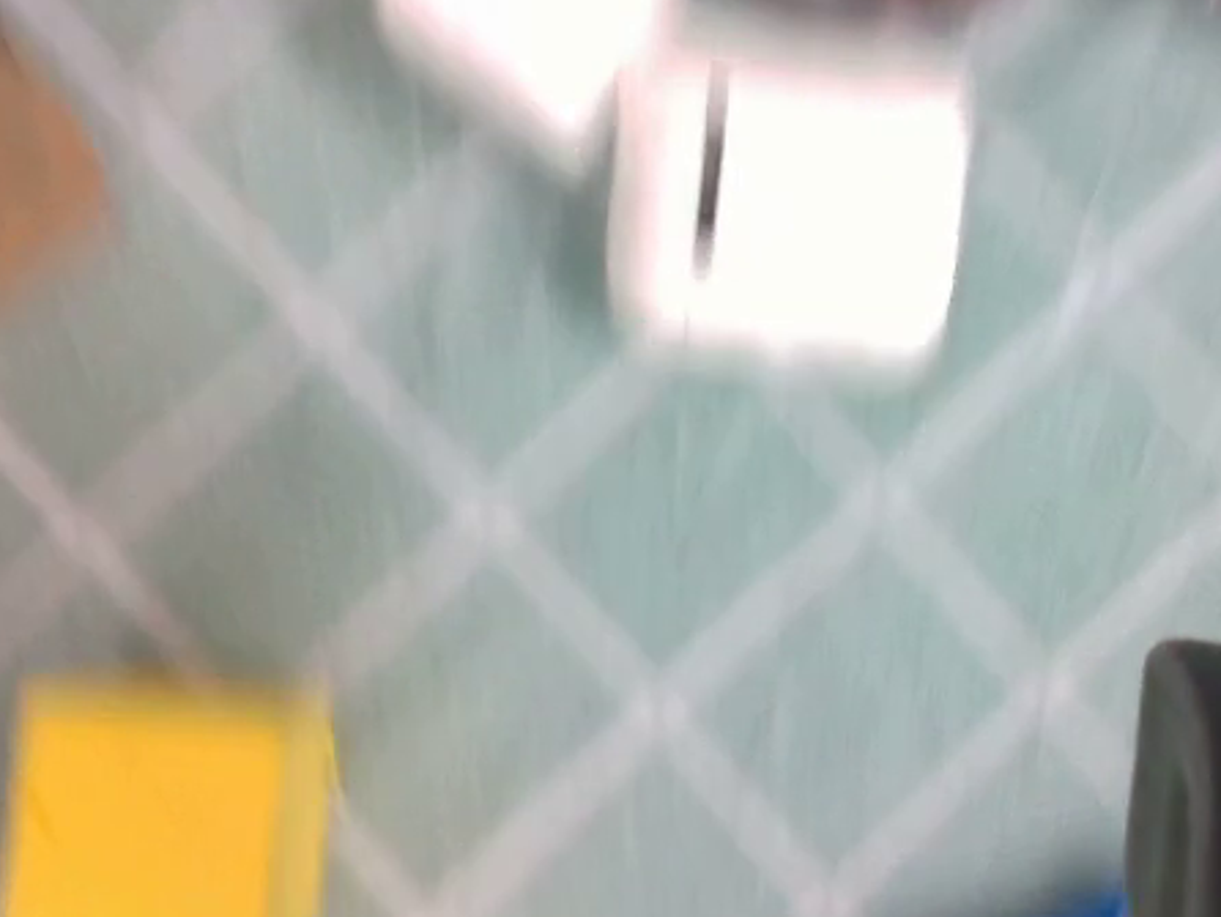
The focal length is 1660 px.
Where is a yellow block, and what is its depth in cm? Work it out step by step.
Location: (171, 806)
Edge pixels: (10, 822), (323, 855)
Size in the image = √((323 − 10)² + (855 − 822)²) = 315 px
Real size ≈ 4.5 cm
Depth = focal length × real size / size in the image = 1660 × 4.5 / 315 = 23.7 cm
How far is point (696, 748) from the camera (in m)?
0.265
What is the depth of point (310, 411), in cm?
26.5
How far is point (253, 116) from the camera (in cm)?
26.5
